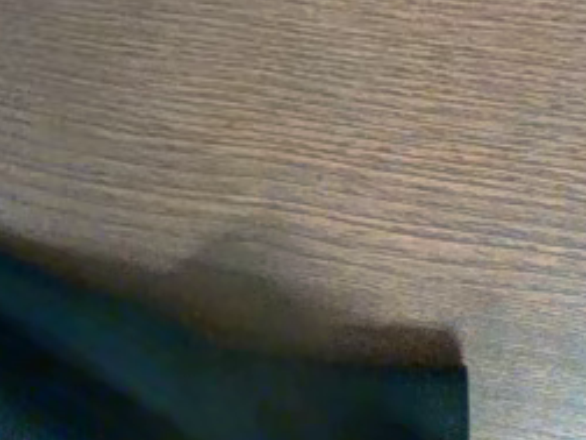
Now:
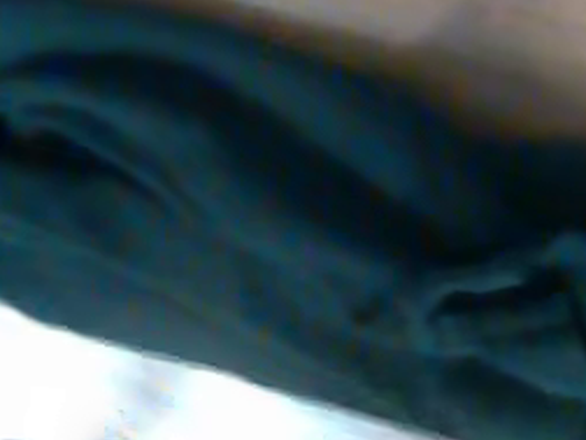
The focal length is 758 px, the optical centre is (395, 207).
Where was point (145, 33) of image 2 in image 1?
out of view
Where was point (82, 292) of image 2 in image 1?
out of view
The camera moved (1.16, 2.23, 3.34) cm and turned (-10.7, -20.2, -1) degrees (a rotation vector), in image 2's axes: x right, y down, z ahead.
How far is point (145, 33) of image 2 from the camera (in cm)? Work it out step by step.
Match in image 1: out of view, so can't triangulate
Estimated depth ~ 31.5 cm
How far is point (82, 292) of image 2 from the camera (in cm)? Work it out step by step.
Match in image 1: out of view, so can't triangulate
Estimated depth ~ 36.5 cm
